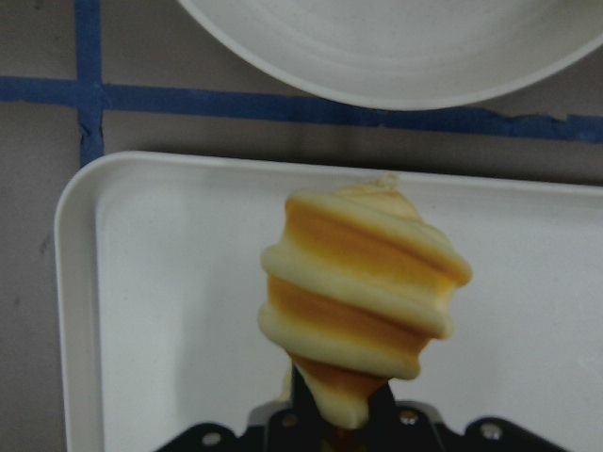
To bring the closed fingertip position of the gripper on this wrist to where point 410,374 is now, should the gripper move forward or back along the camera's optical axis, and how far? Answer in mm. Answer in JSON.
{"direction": "back", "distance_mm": 35}

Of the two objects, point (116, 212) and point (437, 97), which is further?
point (116, 212)

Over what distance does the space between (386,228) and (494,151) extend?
79mm

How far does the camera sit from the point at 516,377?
0.627 feet

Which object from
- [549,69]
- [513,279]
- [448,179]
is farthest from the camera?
[513,279]

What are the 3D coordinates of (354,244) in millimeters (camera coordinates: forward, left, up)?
(121, -14, -5)

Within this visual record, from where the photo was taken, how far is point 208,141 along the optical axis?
17.7 cm

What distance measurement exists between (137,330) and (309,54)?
0.137 metres

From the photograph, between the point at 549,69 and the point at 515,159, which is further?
the point at 515,159

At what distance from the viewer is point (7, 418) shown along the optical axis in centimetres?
21.1

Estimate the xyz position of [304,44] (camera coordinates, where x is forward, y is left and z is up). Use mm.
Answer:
(159, 0, 66)

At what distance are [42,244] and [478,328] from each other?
19.2 cm

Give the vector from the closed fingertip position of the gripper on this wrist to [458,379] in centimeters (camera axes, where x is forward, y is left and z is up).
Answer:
(3.3, -5.6, -1.0)

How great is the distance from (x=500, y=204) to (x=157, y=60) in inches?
5.79

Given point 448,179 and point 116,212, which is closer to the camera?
point 448,179

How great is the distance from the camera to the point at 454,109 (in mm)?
170

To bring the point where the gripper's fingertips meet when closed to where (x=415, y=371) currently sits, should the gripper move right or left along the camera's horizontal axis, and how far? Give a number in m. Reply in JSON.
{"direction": "right", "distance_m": 0.021}

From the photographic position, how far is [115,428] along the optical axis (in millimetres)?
206

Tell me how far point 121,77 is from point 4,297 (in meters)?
0.113

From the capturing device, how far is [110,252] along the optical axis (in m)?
0.187

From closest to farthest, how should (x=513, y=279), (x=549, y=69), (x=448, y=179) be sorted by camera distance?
1. (x=549, y=69)
2. (x=448, y=179)
3. (x=513, y=279)

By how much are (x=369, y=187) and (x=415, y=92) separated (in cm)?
3.7

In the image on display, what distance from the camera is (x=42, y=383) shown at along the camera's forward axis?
8.11 inches

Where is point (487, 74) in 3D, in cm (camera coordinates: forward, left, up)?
(14.6, -6.2, 5.1)

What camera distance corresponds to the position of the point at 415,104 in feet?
0.466

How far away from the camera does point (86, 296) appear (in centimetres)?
18.9

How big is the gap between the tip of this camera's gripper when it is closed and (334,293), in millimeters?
57
